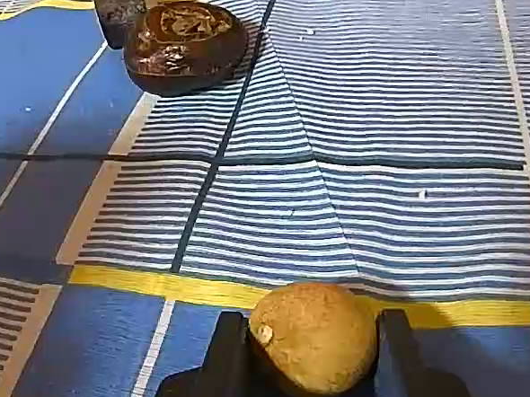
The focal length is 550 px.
Query: would the small tan fruit at (x=314, y=333) be more than 40mm across
A: Yes
B: No
Result: B
Query: Which object lies further away from the lens, the small tan fruit at (x=314, y=333) or the dark brown wrinkled fruit at (x=185, y=46)?
A: the dark brown wrinkled fruit
B: the small tan fruit
Result: A
Query: In three-dimensional space, how far apart are the small tan fruit at (x=314, y=333) and the dark brown wrinkled fruit at (x=185, y=46)?
A: 119mm
B: 62mm
Result: A
